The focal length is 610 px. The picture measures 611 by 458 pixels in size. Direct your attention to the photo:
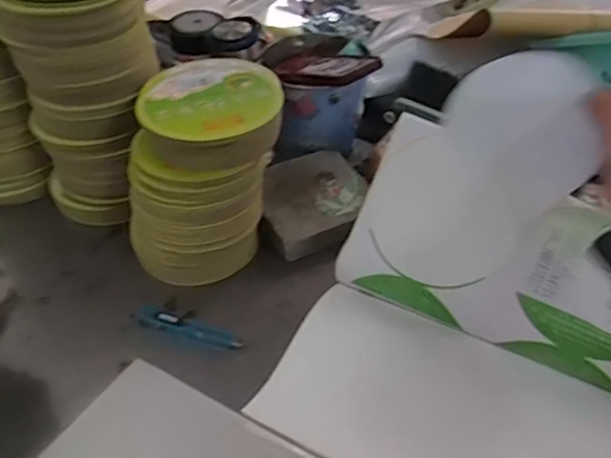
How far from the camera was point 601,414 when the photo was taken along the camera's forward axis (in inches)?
22.31

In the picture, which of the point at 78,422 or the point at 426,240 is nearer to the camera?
the point at 78,422

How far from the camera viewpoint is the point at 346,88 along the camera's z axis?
2.536 feet

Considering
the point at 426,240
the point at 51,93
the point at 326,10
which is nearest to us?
the point at 426,240

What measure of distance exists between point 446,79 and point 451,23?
0.096 metres

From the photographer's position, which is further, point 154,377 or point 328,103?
point 328,103

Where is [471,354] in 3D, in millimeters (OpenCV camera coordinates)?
(164, 125, 608)

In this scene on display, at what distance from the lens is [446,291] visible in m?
0.610

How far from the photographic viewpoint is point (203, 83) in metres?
0.644

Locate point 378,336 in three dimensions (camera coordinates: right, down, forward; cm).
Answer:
(7.5, 11.1, 63.2)

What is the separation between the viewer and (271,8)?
117.5cm

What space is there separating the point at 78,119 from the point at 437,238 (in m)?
0.426

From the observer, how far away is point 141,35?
0.653 meters

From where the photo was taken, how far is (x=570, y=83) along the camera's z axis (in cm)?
61.0

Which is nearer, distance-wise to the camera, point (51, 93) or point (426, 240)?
point (426, 240)

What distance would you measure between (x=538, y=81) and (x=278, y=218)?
0.325m

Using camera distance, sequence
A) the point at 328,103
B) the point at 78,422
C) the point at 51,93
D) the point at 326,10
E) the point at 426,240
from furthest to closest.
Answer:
the point at 326,10
the point at 328,103
the point at 51,93
the point at 426,240
the point at 78,422

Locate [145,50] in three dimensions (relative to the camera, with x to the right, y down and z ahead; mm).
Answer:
(-174, -194, 665)

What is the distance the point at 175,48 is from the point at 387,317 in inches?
17.61

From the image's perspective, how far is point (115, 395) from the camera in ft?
1.852

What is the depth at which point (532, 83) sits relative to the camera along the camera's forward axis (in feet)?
2.181

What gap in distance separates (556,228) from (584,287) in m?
0.061

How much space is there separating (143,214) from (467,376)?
38.1cm
